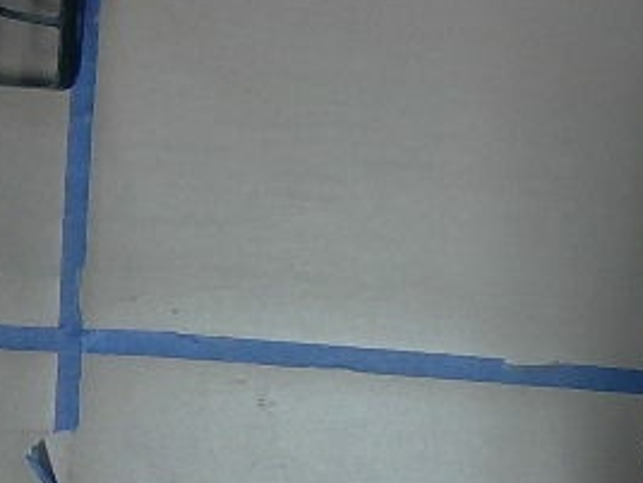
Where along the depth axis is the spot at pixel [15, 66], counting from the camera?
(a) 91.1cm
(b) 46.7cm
(b) 46.7cm

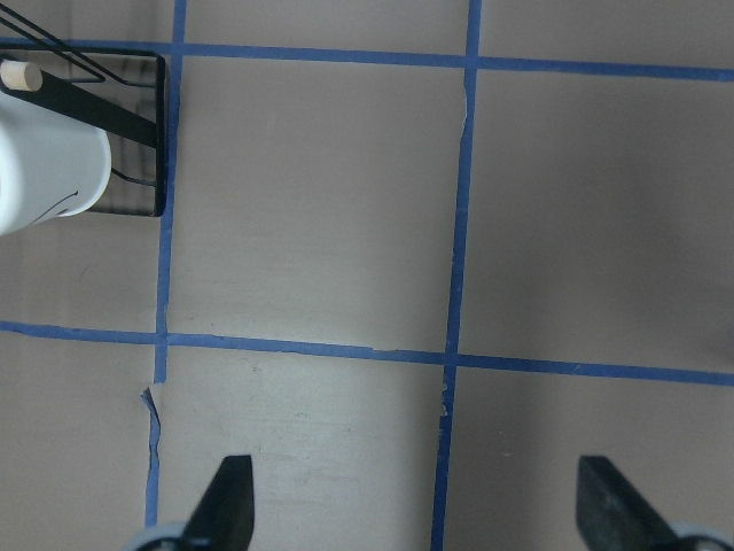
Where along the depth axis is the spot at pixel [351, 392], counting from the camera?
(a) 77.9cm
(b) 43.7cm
(b) 43.7cm

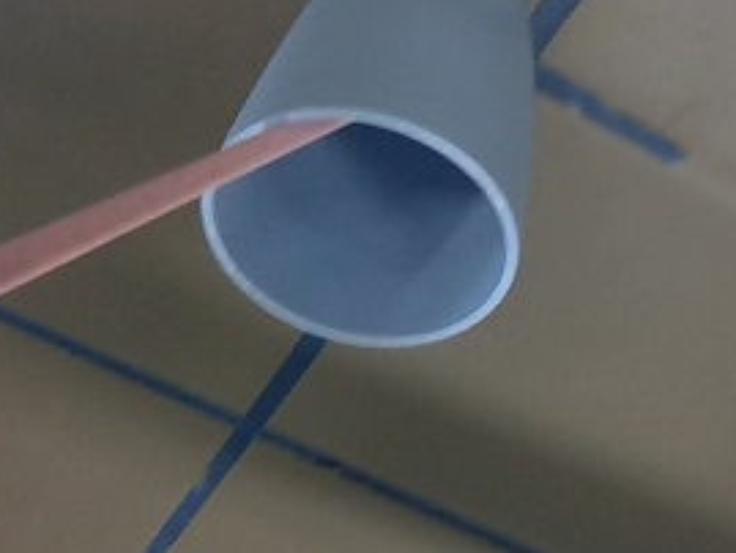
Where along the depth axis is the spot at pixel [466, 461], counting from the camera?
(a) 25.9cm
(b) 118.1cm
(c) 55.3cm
(c) 55.3cm

